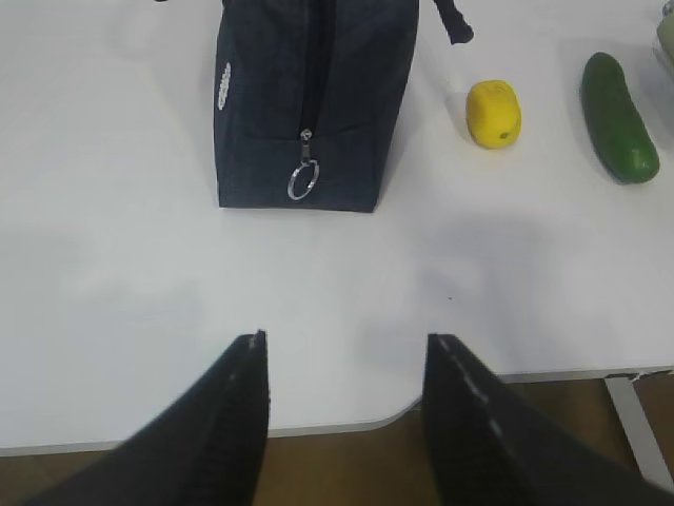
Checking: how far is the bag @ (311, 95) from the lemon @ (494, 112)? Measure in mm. That's roughly 218mm.
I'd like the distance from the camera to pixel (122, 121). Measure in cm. Maybe 46.7cm.
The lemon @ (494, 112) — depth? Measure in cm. About 46.9cm from the camera.
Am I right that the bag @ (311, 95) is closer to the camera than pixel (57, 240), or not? yes
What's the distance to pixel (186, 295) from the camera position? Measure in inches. Pixel (186, 295) sits about 14.8in away.
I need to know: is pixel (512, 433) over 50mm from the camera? yes
